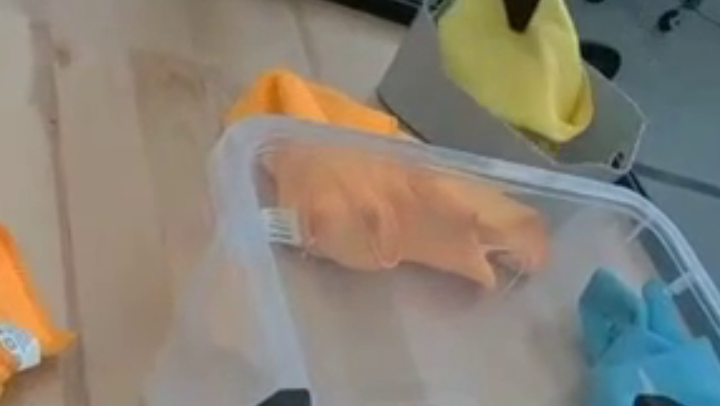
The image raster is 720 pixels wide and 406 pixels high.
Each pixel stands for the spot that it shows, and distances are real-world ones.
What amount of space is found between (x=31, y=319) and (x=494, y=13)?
1.251ft

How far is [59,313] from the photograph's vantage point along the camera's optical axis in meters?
0.372

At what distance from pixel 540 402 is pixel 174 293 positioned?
9.29 inches

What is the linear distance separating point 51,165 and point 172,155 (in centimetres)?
7.2

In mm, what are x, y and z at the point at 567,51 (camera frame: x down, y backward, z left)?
(-111, -610, -154)

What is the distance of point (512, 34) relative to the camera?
0.588 metres

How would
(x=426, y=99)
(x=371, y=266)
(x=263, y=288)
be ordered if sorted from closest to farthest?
(x=263, y=288), (x=371, y=266), (x=426, y=99)

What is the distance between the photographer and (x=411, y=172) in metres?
0.343

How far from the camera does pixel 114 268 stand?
1.334 ft

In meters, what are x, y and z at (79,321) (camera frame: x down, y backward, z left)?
(0.054, -0.376, 0.127)

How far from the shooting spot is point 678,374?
523mm

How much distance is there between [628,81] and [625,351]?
10.231 ft

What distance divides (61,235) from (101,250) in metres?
0.020

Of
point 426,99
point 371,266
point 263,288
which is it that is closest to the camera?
point 263,288

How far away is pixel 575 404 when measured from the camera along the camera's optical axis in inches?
20.25

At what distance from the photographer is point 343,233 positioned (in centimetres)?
46.3

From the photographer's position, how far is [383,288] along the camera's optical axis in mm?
496

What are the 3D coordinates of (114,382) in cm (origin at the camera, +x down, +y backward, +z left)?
(8.0, -36.4, 10.9)

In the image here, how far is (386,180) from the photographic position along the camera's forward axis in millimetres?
357

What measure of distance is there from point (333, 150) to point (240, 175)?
0.183 ft

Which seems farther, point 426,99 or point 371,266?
point 426,99
